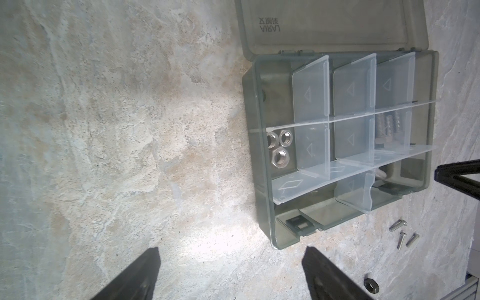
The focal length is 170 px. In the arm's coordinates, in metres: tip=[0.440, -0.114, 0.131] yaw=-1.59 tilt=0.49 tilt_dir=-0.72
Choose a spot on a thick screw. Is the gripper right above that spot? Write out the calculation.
Thick screw: pixel (400, 223)
Where the gripper would land: (198, 193)
Gap right in the picture ≈ 0.422 m
Gap up in the picture ≈ -0.103 m
Picture right, in the arm's axes = (cos(yaw), sin(yaw)) = (cos(-1.59), sin(-1.59)) = (-0.019, -1.000)
Picture up, in the arm's axes = (-sin(yaw), cos(yaw)) = (1.000, -0.019)
Move = gap right · picture right + gap up · picture up = 0.422 · (-0.019, -1.000) + (-0.103) · (1.000, -0.019) = (-0.111, -0.420) m
Target = tip + move = (0.440, -0.114) + (-0.111, -0.420) = (0.329, -0.534) m
Length of the move = √((-0.111)² + (-0.420)²) = 0.434 m
Lined up (within 0.02 m)? 0.434 ≥ 0.02, so no
